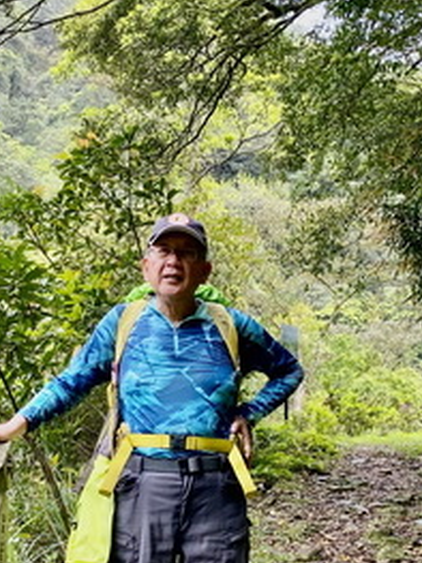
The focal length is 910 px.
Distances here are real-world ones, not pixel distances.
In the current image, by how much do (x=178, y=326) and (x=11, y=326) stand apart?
2.13 metres

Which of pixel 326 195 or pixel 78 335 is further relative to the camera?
pixel 326 195

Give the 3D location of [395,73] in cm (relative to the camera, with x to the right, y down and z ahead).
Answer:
(165, -186, 864)

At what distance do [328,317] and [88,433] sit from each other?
15.3m

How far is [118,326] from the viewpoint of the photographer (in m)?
3.08

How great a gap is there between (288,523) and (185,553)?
559 cm

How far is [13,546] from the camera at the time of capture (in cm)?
535

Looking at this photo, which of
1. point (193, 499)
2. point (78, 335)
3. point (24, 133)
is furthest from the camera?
point (24, 133)

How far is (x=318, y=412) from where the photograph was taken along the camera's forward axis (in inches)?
683

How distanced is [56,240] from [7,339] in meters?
1.47

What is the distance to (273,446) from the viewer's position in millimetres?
11763

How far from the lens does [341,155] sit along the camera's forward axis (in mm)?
10545

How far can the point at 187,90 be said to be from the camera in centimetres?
952

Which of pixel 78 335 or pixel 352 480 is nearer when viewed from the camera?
pixel 78 335

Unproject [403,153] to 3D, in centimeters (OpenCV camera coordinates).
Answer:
(178, -117, 880)

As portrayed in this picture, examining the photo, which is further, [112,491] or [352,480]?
[352,480]

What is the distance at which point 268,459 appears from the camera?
10804 millimetres

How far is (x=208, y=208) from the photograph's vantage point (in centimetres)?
1312

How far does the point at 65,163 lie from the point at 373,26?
122 inches

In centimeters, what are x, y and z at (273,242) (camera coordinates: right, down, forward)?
(129, -78, 1953)

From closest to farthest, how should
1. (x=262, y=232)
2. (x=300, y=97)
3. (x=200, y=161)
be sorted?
(x=300, y=97) → (x=200, y=161) → (x=262, y=232)

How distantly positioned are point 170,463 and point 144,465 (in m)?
0.09

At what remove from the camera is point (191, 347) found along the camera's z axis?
298 centimetres
